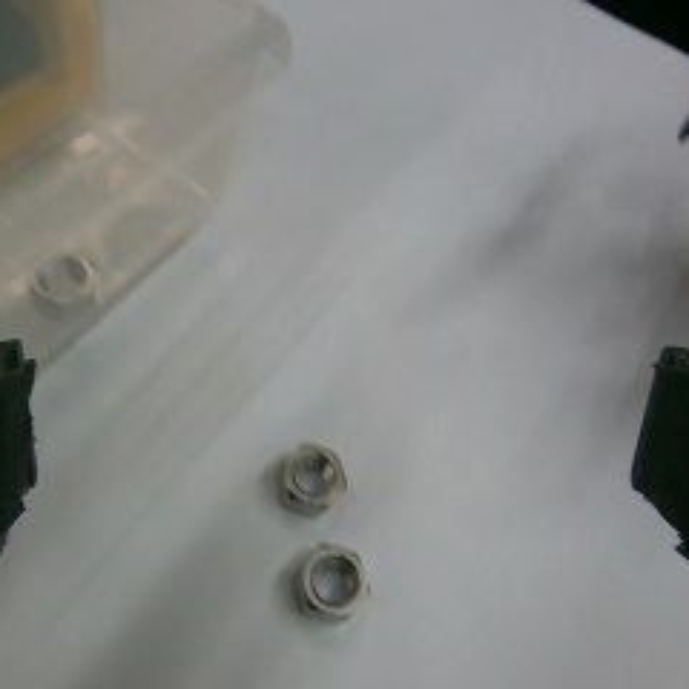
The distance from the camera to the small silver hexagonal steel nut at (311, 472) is 21 centimetres.
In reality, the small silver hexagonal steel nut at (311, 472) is 2 centimetres wide.
